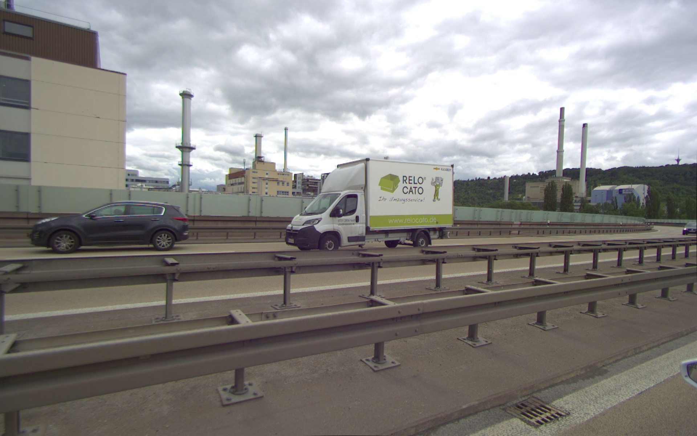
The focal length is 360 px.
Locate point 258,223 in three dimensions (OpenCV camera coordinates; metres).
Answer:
(-4.50, 0.13, 17.35)

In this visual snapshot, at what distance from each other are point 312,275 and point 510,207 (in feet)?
92.0

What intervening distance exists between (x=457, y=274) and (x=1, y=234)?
1672cm

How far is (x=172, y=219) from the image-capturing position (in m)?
12.3

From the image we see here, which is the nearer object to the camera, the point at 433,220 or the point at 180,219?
the point at 180,219

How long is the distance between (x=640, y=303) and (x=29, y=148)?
127 ft

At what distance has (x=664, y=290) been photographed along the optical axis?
7135 mm

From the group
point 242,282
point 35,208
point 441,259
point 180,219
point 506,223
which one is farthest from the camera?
point 506,223

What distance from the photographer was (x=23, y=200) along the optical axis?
45.5 ft

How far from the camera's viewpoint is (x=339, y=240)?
1194cm

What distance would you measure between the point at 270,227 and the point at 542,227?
28412 mm

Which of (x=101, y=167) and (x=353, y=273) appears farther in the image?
(x=101, y=167)

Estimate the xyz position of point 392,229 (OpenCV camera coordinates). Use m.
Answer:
(1.56, 0.31, 13.44)

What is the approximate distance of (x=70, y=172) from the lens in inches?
1187

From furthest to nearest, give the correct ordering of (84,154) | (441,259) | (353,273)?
1. (84,154)
2. (353,273)
3. (441,259)

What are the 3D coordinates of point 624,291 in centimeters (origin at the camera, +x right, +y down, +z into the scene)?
(436, 108, 570)

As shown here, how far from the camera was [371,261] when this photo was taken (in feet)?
17.2

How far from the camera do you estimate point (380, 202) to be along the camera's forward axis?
12.7 m

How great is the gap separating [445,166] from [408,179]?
206cm

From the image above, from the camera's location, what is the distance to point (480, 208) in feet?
94.9

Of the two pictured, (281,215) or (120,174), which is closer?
(281,215)

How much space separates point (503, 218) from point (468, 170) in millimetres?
17487

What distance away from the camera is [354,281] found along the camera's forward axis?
21.5ft
